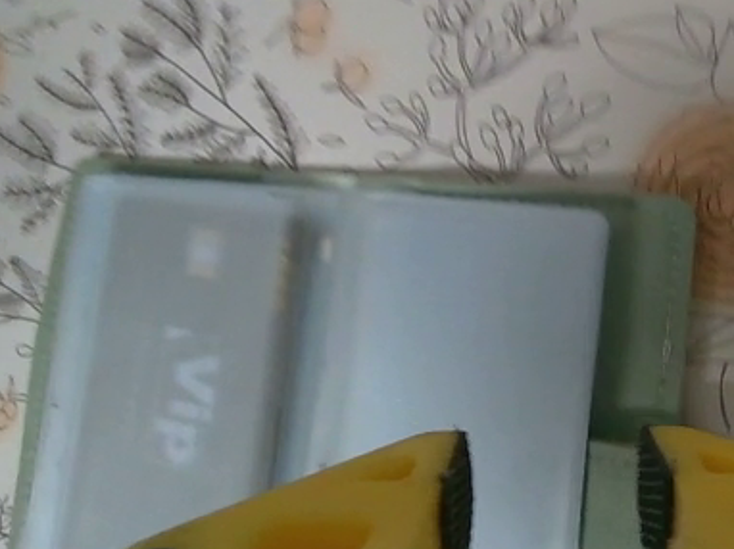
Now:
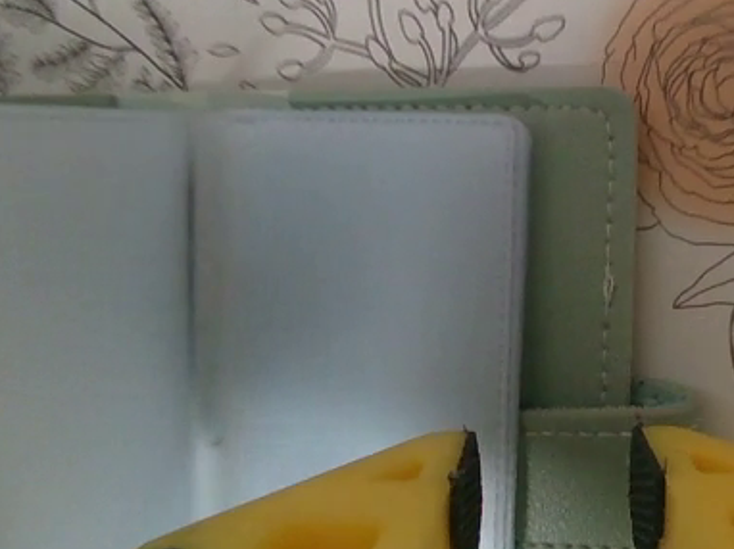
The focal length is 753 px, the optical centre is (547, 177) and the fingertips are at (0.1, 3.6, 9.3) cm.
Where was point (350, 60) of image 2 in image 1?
[437, 157]
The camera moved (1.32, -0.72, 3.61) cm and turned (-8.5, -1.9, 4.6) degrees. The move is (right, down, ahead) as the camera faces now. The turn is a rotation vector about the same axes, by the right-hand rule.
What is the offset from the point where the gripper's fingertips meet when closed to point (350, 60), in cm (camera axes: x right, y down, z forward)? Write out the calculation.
In image 1: (437, 157)
Lens distortion: small
Corrected for the turn = (437, 157) rotated by (8.5, 1.9, -4.6) degrees = (455, 52)
Shift in x = 455 − 350 = 105 px
Pixels from centre = 455 − 547 = -92 px
Depth = (focal length × move right − pixels from centre × move ahead) ÷ shift = (753 × 1.32 − (-92) × 3.61) ÷ 105 = (993.96 − (-332.12)) ÷ 105 = 1326.08 ÷ 105 = 12.6 cm
Right of the camera = (x − centre x) × depth ÷ focal length = (350 − 547) × 12.6 ÷ 753 = -3.3 cm
Down from the camera = (y − centre y) × depth ÷ focal length = (60 − 177) × 12.6 ÷ 753 = -2.0 cm
Offset = (right, down, depth) − fingertips = (-3.3, -2.0, 12.6) − (0.1, 3.6, 9.3) = (-3.4, -5.6, 3.3) cm
Between the fingers? no
